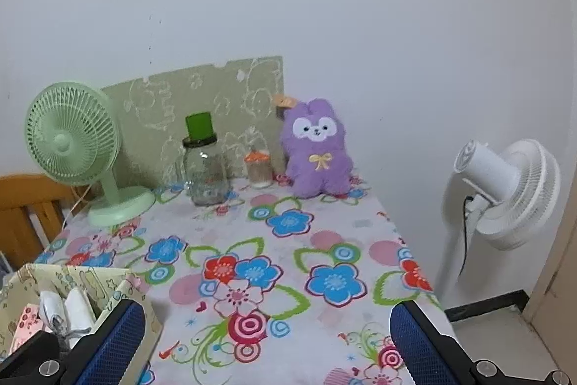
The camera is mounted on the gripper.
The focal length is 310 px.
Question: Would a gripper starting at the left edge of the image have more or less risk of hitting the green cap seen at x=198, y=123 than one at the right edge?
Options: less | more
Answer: more

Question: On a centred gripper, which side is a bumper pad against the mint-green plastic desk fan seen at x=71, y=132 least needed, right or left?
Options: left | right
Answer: right

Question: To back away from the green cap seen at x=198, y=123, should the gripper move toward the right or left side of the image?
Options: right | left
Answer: right

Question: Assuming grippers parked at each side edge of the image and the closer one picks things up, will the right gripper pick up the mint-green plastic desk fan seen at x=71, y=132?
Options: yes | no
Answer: no

